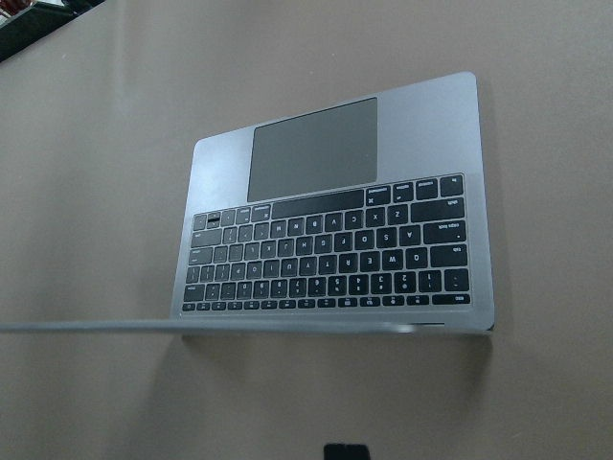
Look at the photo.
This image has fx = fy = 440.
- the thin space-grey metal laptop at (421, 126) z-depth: 37.3 centimeters.
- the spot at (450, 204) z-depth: 34.1 centimeters.
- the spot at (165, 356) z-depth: 44.7 centimeters.
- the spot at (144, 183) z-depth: 54.3 centimeters.
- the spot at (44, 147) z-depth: 69.1 centimeters.
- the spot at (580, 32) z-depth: 34.1 centimeters.
